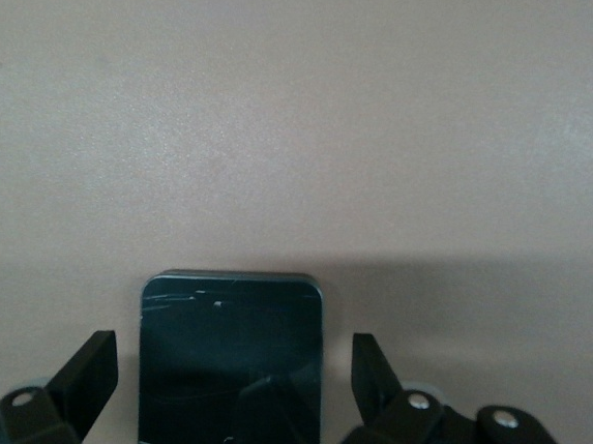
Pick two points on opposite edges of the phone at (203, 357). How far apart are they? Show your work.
Real size ≈ 7.2 cm
Opposite edges: (139, 356), (320, 359)
Size in the image = √((320 − 139)² + (359 − 356)²) = 181 px
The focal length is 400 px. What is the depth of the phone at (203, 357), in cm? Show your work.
Depth = focal length × real size ÷ size in the image = 400 × 7.2 ÷ 181 = 15.9 cm
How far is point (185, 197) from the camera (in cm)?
17.6
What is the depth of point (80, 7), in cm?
18.4
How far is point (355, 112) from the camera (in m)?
0.17
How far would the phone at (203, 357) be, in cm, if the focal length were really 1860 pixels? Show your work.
Depth = focal length × real size ÷ size in the image = 1860 × 7.2 ÷ 181 = 74.0 cm
